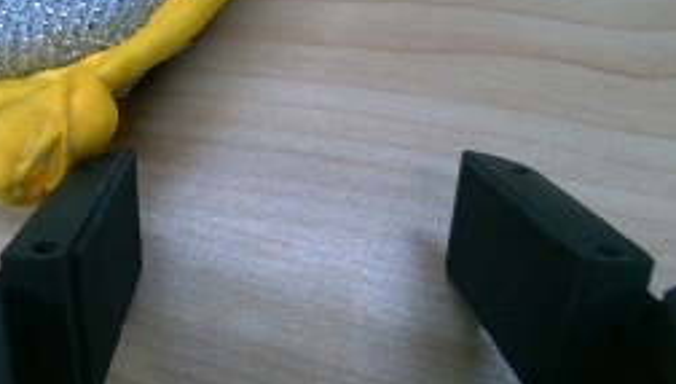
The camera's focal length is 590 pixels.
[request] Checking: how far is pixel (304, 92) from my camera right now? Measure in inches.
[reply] 5.1 in.
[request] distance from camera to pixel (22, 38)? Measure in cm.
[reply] 9.6 cm.
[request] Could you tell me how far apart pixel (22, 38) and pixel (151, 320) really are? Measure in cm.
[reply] 5.6 cm.
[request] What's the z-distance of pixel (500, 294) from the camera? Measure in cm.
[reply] 8.6 cm.
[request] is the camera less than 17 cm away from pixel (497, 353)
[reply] Yep.
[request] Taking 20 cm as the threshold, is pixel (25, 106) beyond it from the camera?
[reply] Nope.
